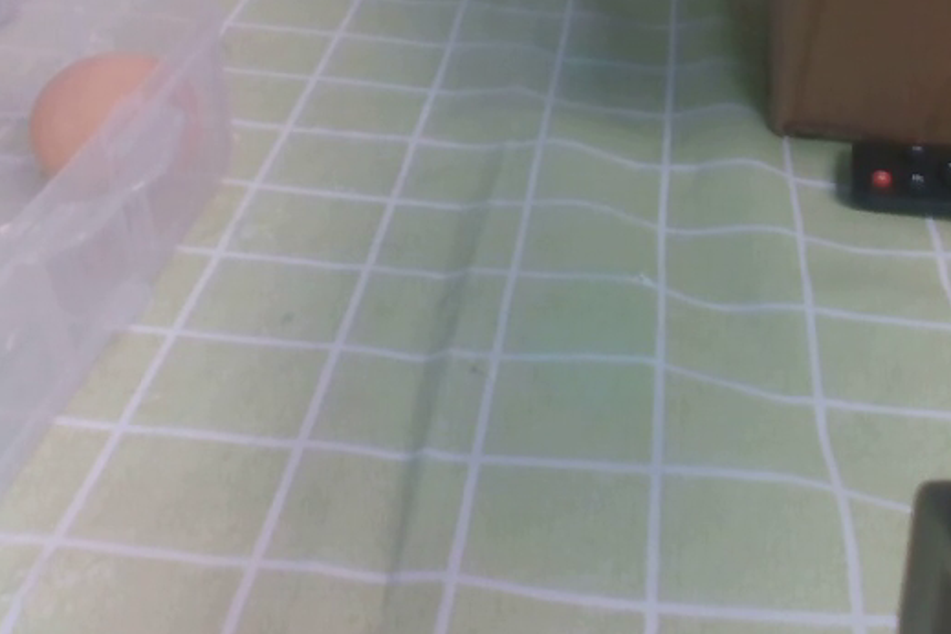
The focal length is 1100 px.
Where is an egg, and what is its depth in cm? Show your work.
Position in the image: (81, 98)
Edge pixels: (33, 148), (125, 54)
Size in pixels = √((125 − 33)² + (148 − 54)²) = 132 px
Physical size ≈ 4.5 cm
Depth = focal length × physical size ÷ size in pixels = 1100 × 4.5 ÷ 132 = 37.5 cm
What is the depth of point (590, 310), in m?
0.35
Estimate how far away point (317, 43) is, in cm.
48.5
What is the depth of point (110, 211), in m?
0.32
